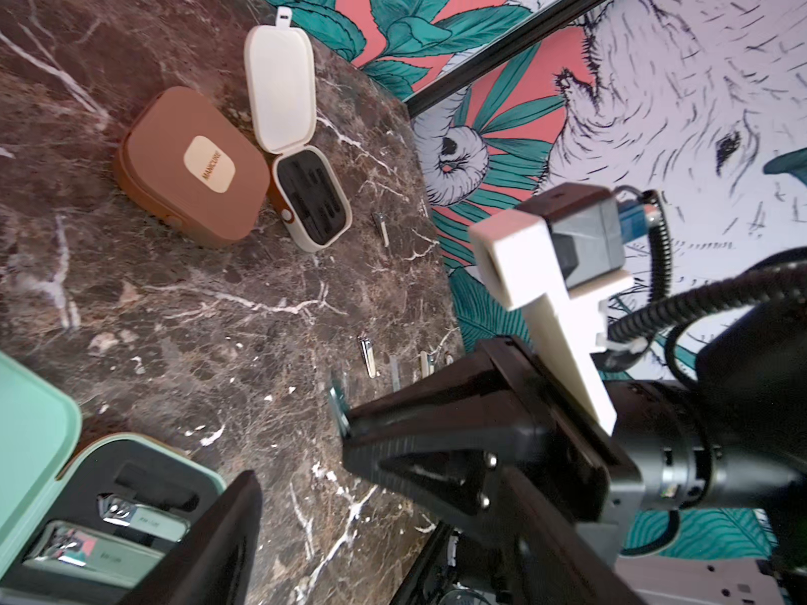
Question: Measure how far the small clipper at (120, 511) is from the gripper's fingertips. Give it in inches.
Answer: About 7.9 inches.

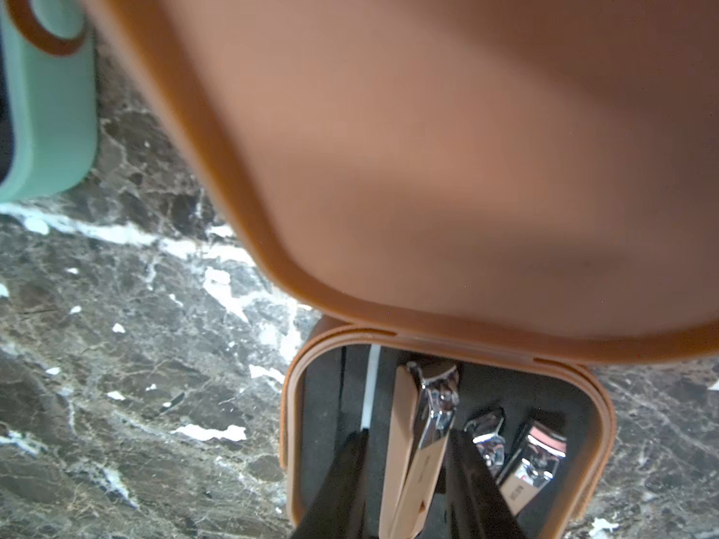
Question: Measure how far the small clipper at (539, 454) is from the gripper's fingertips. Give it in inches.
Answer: About 1.8 inches.

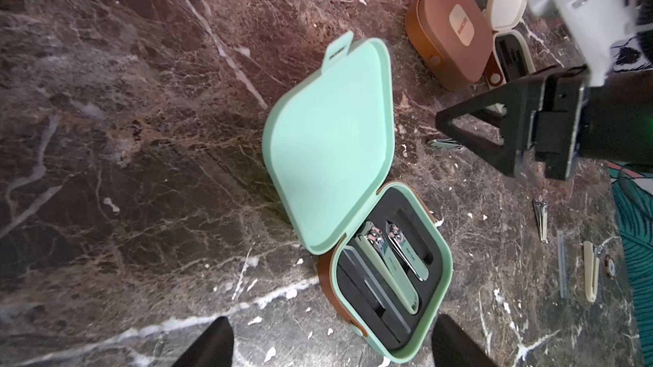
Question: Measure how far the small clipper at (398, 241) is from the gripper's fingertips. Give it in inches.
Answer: About 5.6 inches.

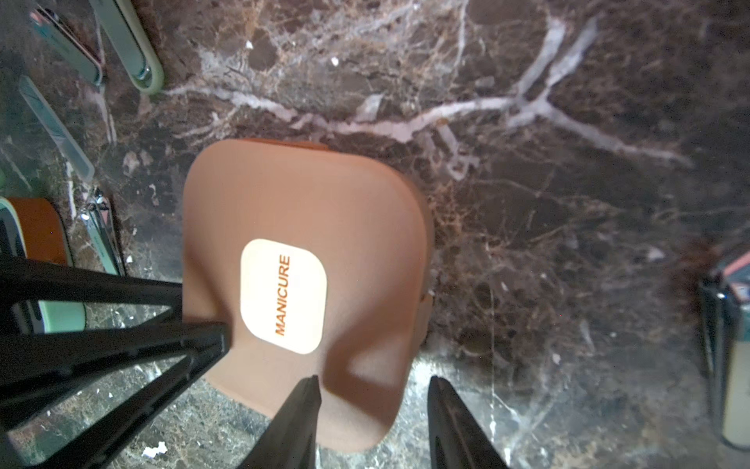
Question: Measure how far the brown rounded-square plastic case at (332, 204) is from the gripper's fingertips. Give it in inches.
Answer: About 2.5 inches.

